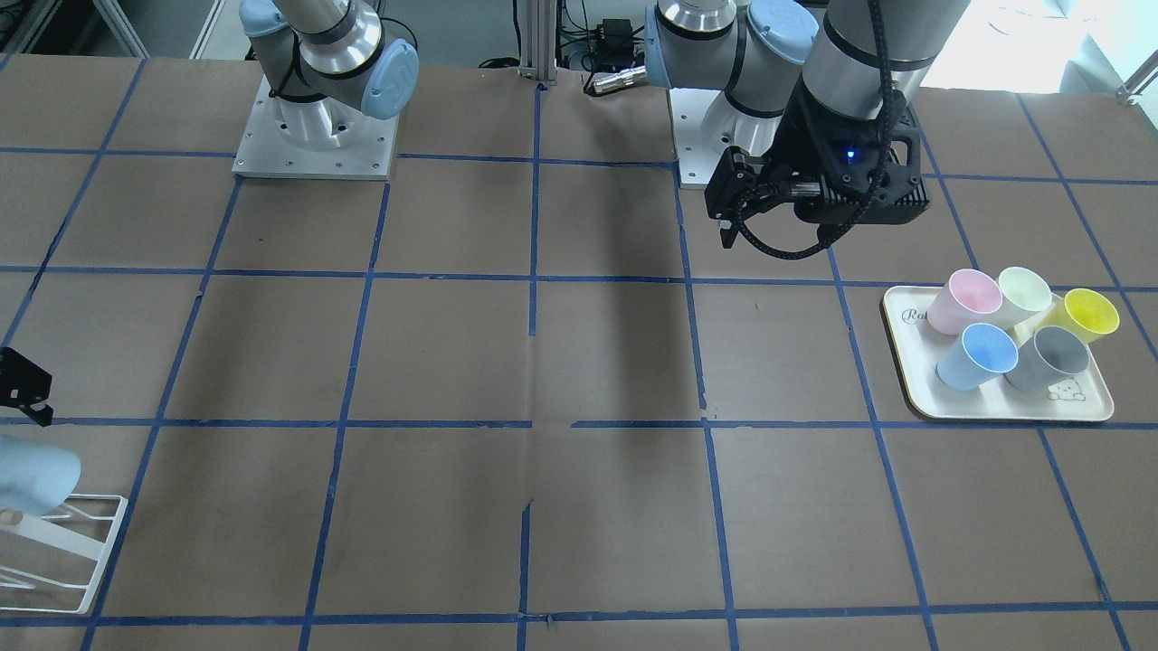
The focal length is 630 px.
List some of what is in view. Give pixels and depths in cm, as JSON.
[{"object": "pink cup on tray", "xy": [969, 294], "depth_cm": 93.6}, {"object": "blue cup on tray", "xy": [983, 353], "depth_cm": 89.5}, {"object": "yellow cup on tray", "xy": [1083, 311], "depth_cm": 92.3}, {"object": "white plastic tray", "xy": [1086, 394], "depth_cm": 90.9}, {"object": "grey cup on tray", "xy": [1051, 353], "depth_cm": 88.8}, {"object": "pale green cup on tray", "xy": [1023, 294], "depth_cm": 93.7}]
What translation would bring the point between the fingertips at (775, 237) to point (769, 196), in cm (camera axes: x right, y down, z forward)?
-2.8, -2.2, -7.4
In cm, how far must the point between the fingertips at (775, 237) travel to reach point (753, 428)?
36.5
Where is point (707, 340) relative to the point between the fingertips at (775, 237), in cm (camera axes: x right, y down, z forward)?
0.7, 10.1, 35.2
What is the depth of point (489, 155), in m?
1.10
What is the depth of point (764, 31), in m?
0.92
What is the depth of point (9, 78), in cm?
113.1
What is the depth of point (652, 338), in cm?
93.1
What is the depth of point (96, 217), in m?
0.99
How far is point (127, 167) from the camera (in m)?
1.04
